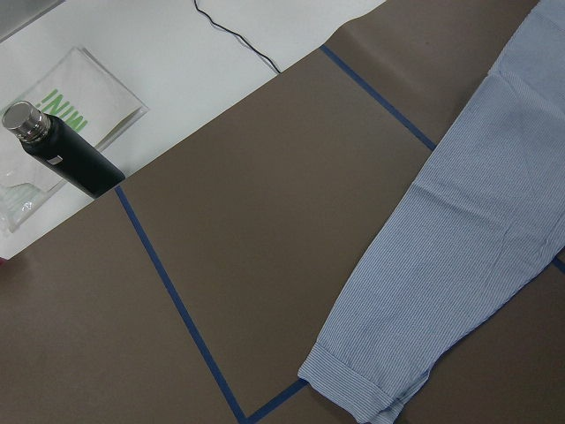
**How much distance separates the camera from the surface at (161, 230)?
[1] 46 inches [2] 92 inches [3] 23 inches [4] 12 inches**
3

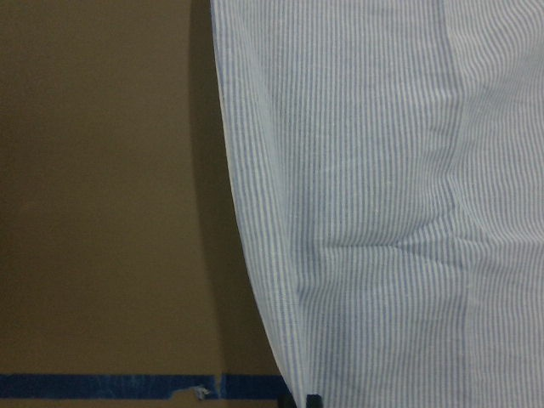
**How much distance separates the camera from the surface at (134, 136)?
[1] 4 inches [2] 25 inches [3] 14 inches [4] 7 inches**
4

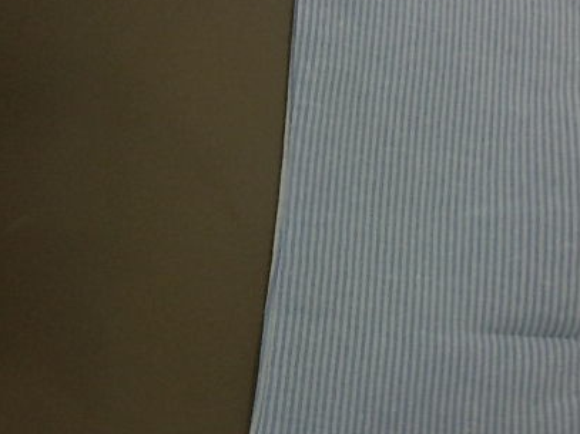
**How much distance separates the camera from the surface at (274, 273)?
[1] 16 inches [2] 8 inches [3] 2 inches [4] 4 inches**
2

